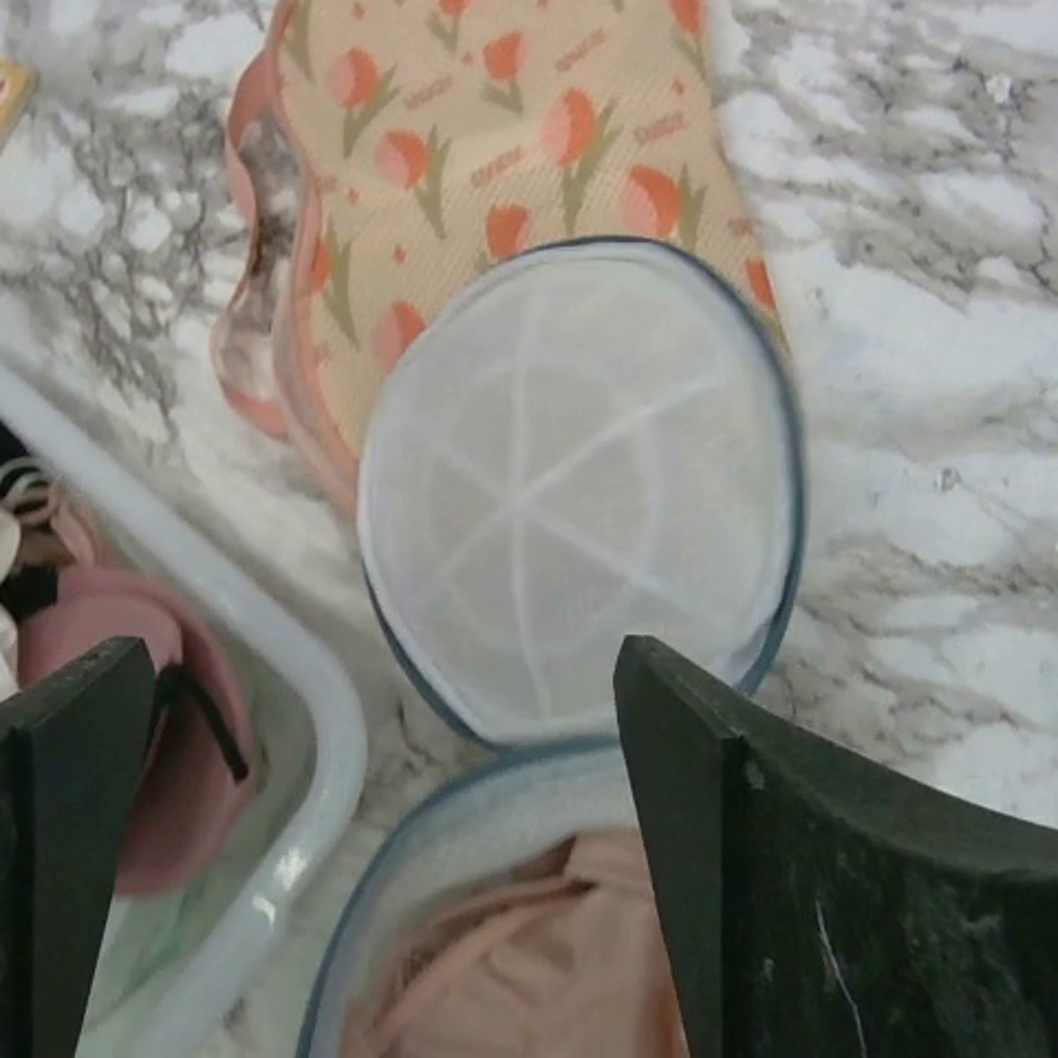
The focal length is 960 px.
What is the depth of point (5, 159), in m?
0.489
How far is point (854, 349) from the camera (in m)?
0.344
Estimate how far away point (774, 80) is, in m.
0.376
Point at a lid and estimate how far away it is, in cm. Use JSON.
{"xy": [580, 486], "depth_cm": 27.3}
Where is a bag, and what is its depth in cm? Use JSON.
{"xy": [494, 122], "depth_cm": 37.4}
